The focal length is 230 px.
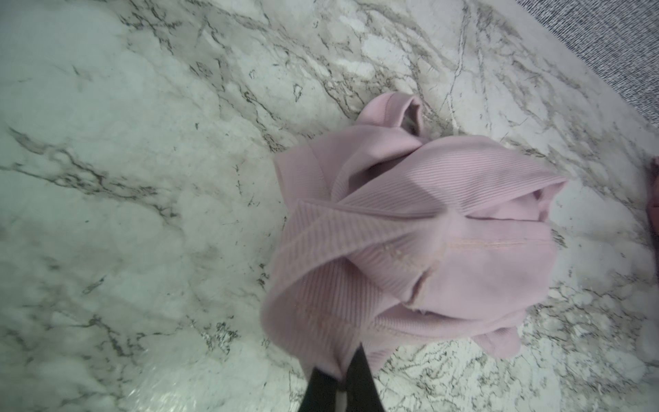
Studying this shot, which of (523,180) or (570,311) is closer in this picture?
(523,180)

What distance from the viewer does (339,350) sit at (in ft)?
0.26

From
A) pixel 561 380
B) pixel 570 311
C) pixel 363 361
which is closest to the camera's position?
pixel 363 361

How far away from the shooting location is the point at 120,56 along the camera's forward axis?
0.16 metres

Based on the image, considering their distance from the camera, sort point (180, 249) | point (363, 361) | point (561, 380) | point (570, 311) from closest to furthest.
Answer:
point (363, 361)
point (180, 249)
point (561, 380)
point (570, 311)

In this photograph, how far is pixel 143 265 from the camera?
141 millimetres

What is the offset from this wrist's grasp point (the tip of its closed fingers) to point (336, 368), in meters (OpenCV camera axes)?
(0.000, -0.006, -0.024)

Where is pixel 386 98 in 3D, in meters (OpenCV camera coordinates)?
(0.041, -0.092, 0.199)

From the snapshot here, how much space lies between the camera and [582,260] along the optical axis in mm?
274

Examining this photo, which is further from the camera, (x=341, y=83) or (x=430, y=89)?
(x=430, y=89)

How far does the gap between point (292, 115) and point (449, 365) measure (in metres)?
0.23

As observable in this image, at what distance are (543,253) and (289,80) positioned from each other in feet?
0.76

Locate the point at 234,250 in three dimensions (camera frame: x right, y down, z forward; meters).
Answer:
(-0.072, 0.025, 0.159)

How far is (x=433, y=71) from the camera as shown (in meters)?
0.26

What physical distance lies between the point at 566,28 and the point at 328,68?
452 mm

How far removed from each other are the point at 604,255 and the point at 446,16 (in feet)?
1.13

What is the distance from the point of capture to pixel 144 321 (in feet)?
0.45

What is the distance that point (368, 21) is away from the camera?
0.798 feet

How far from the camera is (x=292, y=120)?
193 millimetres

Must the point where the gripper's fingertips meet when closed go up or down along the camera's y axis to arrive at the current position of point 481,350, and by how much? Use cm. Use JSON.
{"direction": "down", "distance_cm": 6.5}

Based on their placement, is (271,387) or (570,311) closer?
(271,387)

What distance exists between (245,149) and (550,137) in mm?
378

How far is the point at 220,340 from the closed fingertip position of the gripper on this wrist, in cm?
9.5

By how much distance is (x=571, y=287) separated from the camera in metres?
0.26

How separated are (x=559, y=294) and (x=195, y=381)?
0.34 m

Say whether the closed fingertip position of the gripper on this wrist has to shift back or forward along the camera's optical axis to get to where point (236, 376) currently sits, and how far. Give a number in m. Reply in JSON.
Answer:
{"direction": "forward", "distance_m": 0.051}

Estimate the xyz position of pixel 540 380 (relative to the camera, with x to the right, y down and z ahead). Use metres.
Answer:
(0.192, 0.150, 0.219)
